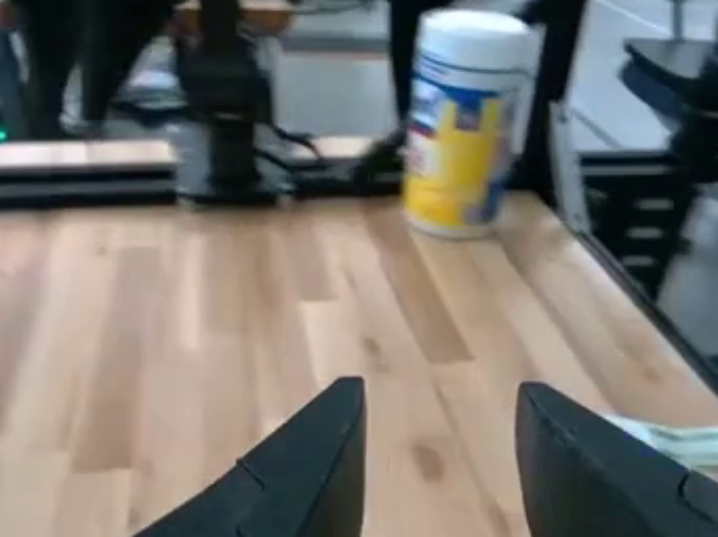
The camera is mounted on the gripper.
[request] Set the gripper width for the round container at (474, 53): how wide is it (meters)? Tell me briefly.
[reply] From the image, the width of the round container at (474, 53) is estimated at 0.102 m.
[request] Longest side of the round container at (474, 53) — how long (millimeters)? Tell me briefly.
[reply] The length of the round container at (474, 53) is about 220 mm.
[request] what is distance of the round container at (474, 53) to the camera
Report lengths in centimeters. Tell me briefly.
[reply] Along the camera's viewing axis, the round container at (474, 53) is 61.6 cm out.
